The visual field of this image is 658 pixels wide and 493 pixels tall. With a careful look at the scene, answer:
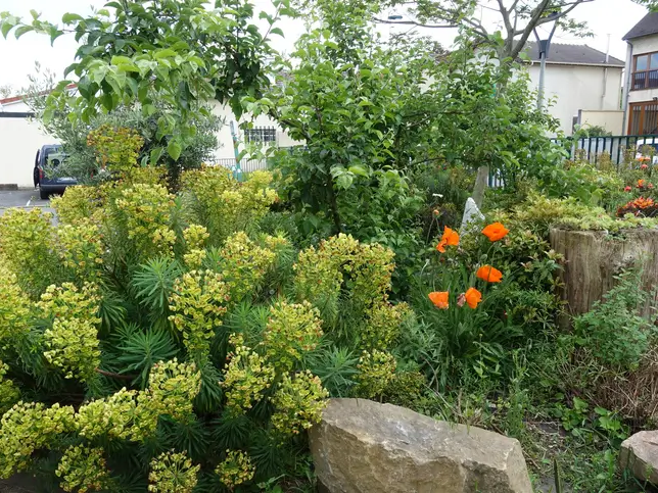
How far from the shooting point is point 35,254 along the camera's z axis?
246cm

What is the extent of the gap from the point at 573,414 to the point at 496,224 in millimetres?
1214

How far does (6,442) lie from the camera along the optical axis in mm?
1896

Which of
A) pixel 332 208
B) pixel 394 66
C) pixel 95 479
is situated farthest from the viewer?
pixel 394 66

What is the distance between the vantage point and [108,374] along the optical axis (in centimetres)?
227

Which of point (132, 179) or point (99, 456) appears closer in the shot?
point (99, 456)

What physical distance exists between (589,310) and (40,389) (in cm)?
325

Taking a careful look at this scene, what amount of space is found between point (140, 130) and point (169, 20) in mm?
5343

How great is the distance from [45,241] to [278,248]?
1.13 m

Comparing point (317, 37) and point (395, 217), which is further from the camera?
point (395, 217)

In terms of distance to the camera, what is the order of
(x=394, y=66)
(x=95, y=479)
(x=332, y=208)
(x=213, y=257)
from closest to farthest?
(x=95, y=479) → (x=213, y=257) → (x=332, y=208) → (x=394, y=66)

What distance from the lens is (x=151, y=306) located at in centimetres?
238

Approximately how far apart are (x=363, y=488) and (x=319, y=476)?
235mm

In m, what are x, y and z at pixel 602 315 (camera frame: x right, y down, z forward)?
(1.63, 0.41, 3.16)

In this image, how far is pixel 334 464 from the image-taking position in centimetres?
228

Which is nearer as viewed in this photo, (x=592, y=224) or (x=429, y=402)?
(x=429, y=402)

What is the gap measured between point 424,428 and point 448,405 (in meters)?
0.49

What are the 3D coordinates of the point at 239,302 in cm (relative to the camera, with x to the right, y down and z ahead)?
(-42, 26, 245)

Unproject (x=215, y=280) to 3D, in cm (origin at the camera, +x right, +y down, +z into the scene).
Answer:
(-46, 14, 212)

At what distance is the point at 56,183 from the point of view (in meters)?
18.4

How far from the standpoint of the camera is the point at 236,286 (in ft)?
7.62

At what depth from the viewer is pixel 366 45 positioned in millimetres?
4578

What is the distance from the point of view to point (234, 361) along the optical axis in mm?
2072
